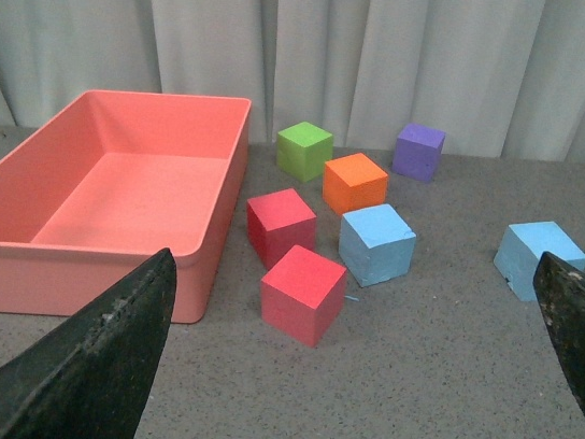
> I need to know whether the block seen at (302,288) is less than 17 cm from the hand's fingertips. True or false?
false
